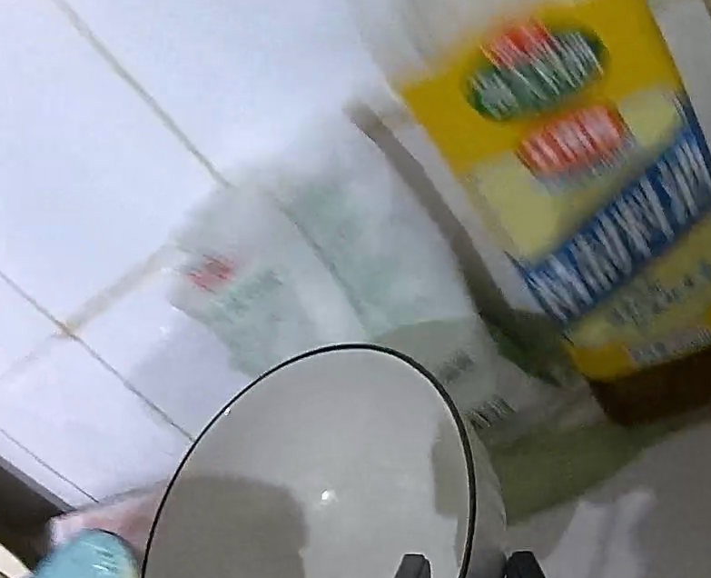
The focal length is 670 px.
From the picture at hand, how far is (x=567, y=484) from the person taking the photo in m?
0.242

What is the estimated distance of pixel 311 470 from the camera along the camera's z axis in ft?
0.610

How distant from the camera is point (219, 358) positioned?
1.192 feet

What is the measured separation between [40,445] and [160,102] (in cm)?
31.1

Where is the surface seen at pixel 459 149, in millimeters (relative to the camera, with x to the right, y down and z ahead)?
(28, -40, 189)

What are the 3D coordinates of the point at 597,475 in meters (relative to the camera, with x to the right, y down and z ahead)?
(0.090, 0.069, 0.235)

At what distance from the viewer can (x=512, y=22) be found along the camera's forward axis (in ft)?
0.523

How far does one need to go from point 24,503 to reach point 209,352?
0.932ft

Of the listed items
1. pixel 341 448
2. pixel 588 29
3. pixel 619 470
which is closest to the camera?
pixel 588 29

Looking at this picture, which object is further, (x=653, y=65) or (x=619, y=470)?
(x=619, y=470)

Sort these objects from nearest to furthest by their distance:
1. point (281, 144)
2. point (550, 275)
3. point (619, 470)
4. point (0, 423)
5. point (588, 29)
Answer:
point (588, 29), point (550, 275), point (619, 470), point (281, 144), point (0, 423)

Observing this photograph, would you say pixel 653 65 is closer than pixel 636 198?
Yes

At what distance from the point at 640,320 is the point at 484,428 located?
0.099 meters

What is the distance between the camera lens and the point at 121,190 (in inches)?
11.60

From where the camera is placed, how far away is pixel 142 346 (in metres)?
0.366

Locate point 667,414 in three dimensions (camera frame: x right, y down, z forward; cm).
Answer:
(11.7, 4.5, 23.3)

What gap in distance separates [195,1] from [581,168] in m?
0.151

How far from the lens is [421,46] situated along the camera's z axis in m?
0.173

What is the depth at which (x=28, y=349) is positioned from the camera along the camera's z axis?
0.383 meters

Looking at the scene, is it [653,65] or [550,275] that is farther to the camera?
[550,275]

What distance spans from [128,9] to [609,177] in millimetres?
184

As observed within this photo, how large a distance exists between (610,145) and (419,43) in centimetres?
5.9

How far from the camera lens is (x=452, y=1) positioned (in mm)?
164
